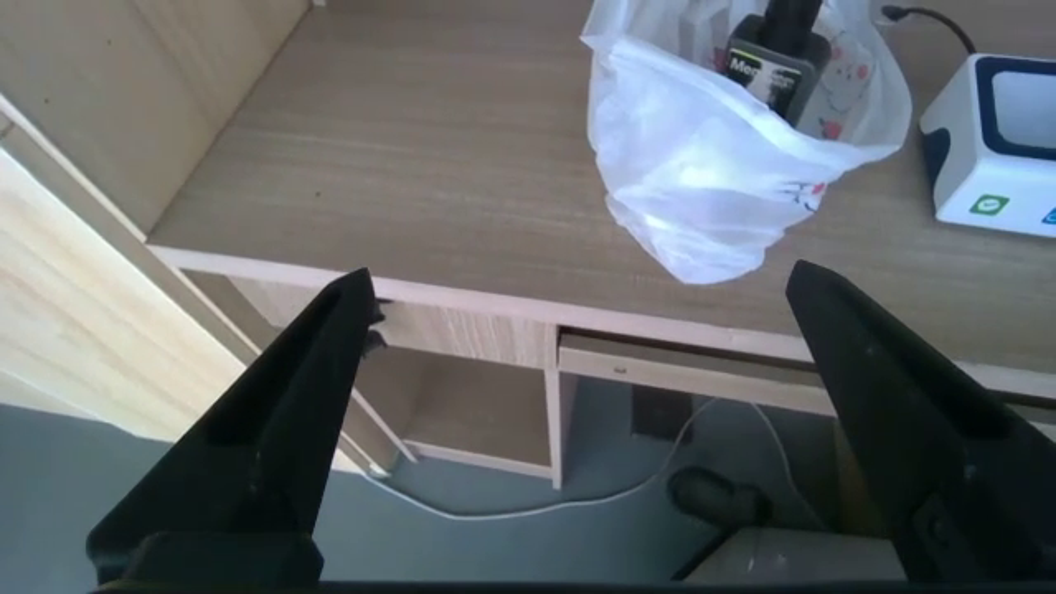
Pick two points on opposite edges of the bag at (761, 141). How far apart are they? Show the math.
Real size ≈ 21.3 cm
Endpoints: (591, 141), (901, 141)
Apparent size = 901 − 591 = 310 px
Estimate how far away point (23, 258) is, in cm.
43.8
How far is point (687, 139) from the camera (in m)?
0.31
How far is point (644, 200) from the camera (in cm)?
33.8
